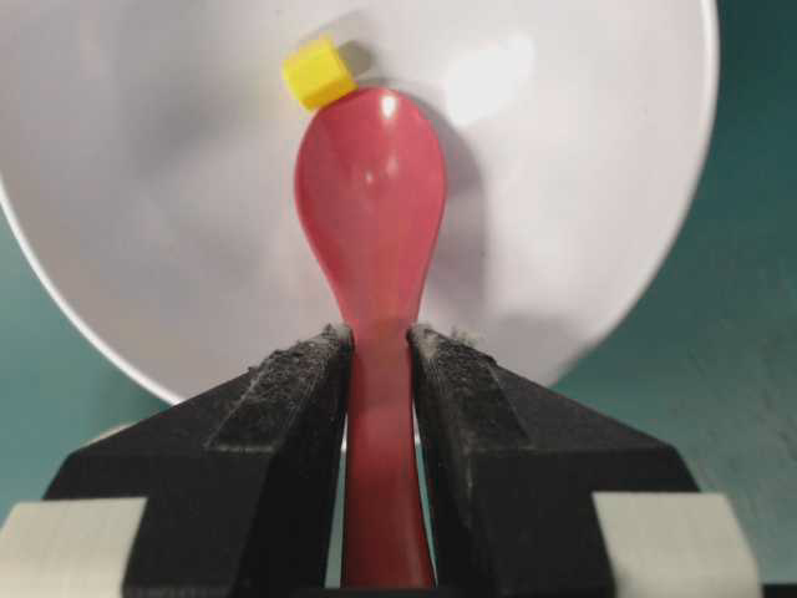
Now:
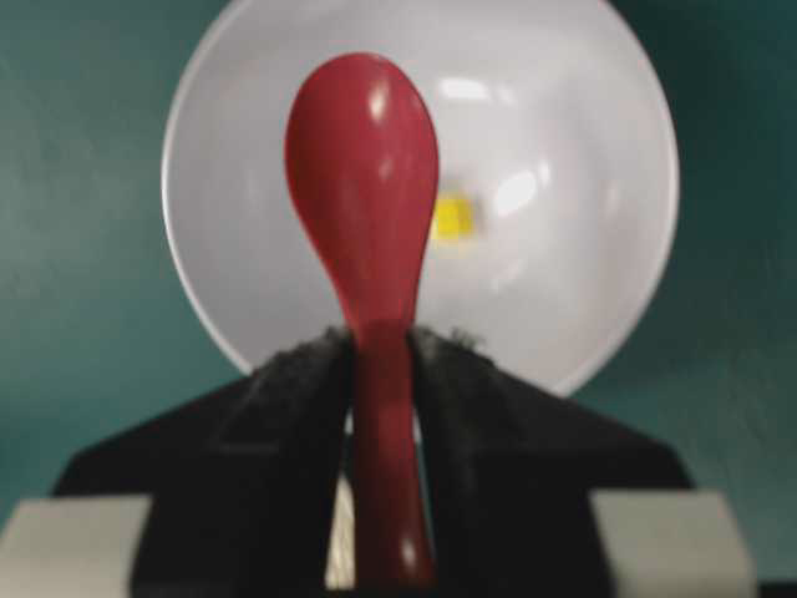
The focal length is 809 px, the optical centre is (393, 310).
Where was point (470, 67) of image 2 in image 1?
out of view
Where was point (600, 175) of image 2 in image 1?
[609, 79]
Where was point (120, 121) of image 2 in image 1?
out of view
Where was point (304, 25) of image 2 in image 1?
out of view
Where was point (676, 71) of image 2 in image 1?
out of view
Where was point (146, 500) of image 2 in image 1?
on the gripper
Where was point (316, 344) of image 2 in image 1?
on the gripper
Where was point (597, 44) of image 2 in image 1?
out of view
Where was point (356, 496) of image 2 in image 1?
moved
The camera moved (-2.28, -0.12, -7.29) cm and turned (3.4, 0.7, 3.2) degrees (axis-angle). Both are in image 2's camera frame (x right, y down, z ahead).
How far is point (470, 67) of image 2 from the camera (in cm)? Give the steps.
In image 1: out of view, so can't triangulate
Depth ≈ 28.5 cm
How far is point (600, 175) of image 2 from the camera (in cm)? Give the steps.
In image 1: (609, 79)
Lens distortion: small
Without the rotation = (609, 79) rotated by (-3.4, -0.7, -3.2) degrees = (584, 120)
Parallax in y = 120 - 175 = -55 px
Pixels from centre = 120 - 310 = -190 px
Depth = (focal length · move down - pixels from centre · move ahead) / parallax = (809 · (-0.12) - (-190) · (-7.29)) / (-55) = (-97.08 - 1385.1) / (-55) = -1482.18 / (-55) = 26.9 cm
